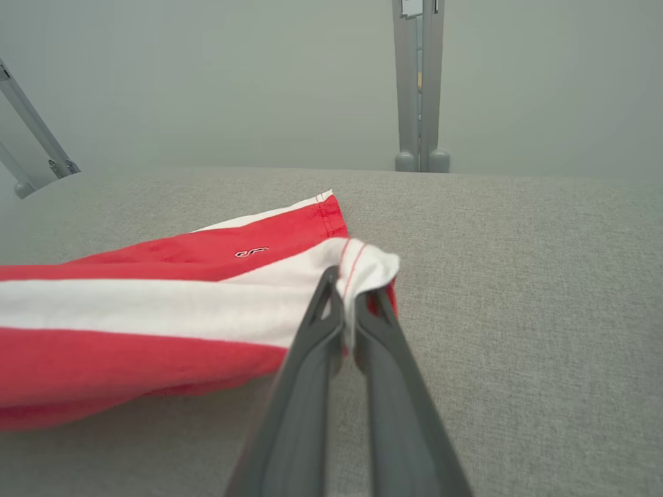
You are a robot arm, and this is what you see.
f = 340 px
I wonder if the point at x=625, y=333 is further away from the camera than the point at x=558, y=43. No.
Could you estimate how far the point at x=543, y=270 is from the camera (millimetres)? 242 mm.
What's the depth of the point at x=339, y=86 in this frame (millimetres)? 634 mm.
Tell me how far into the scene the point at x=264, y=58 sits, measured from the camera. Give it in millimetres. 639 mm.
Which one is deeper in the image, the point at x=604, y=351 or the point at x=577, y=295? The point at x=577, y=295.
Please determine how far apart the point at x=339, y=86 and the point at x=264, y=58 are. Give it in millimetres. 153 mm.
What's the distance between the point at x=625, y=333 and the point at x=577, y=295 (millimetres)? 34 mm.
